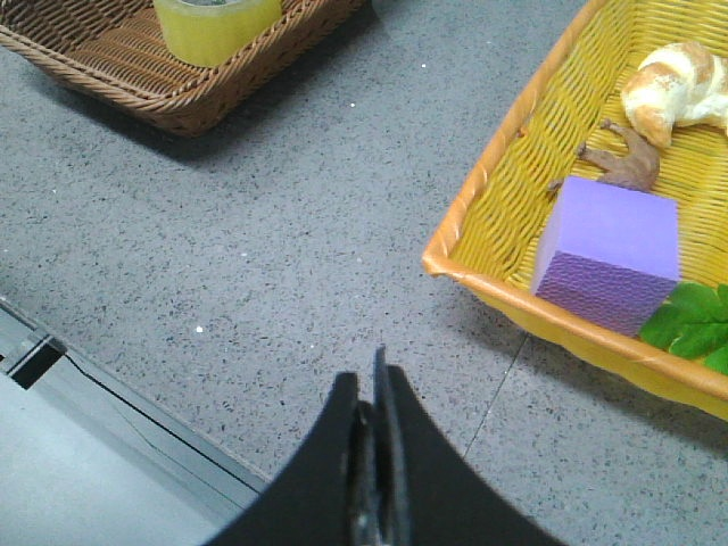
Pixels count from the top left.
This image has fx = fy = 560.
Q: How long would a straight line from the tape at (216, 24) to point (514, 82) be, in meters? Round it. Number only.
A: 0.26
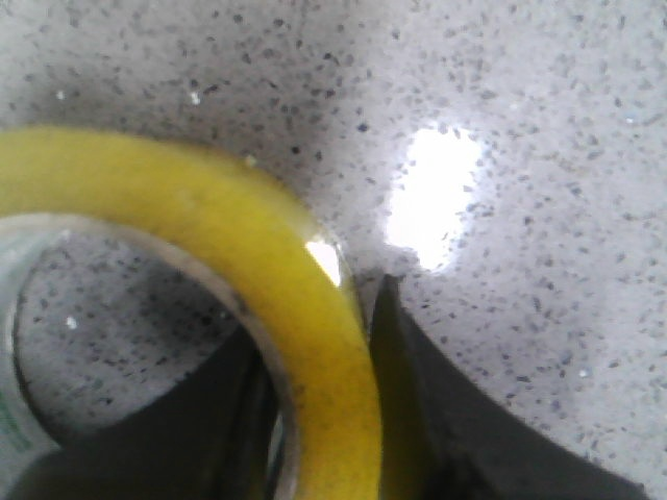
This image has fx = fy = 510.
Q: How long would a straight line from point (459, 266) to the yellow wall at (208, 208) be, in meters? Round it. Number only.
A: 0.07
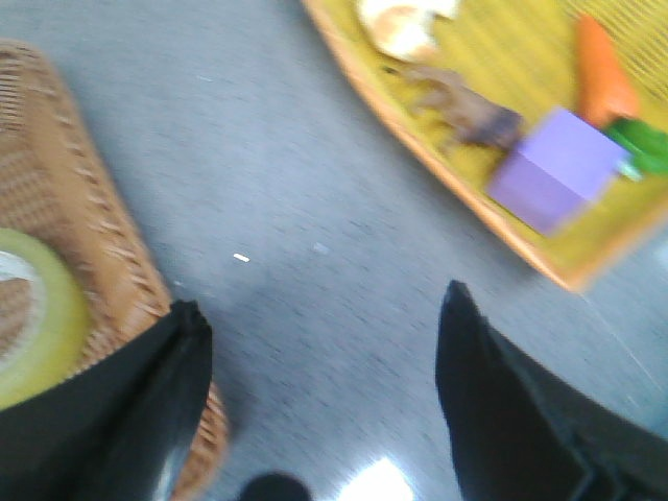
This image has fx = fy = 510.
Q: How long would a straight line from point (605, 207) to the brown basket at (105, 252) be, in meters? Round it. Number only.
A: 0.37
